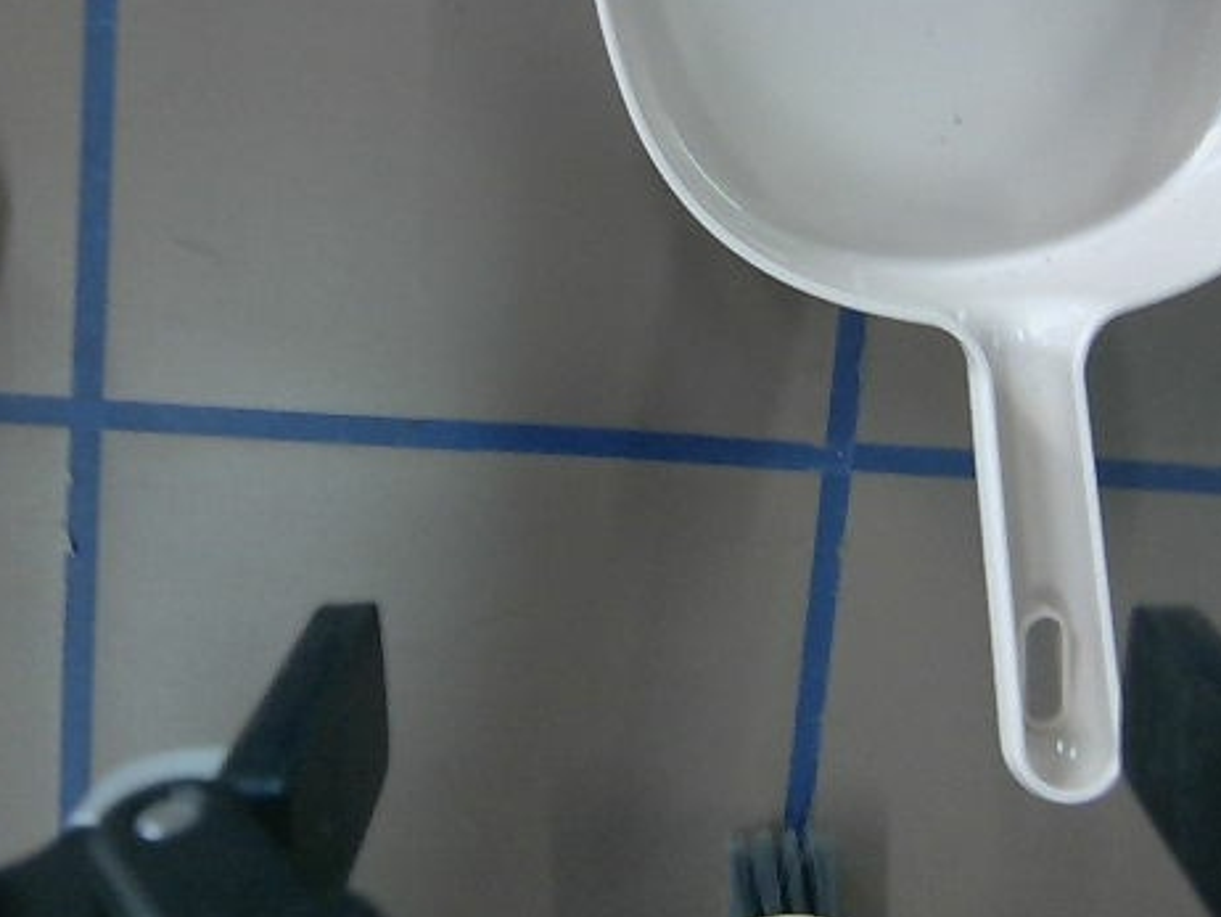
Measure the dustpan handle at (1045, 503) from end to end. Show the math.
Real span ≈ 13.3 cm
Opposite edges: (1029, 324), (1073, 801)
Span in the image = sqrt((1073 - 1029)^2 + (801 - 324)^2) = 479 px
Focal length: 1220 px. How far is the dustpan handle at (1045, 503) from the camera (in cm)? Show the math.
Distance from the camera = focal length * real span / span in the image = 1220 * 13.3 / 479 = 33.9 cm
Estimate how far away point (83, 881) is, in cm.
9.6
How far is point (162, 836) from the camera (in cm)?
9.4
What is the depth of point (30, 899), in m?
0.095
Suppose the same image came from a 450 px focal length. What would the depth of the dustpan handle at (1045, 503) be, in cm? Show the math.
Distance from the camera = focal length * real span / span in the image = 450 * 13.3 / 479 = 12.5 cm
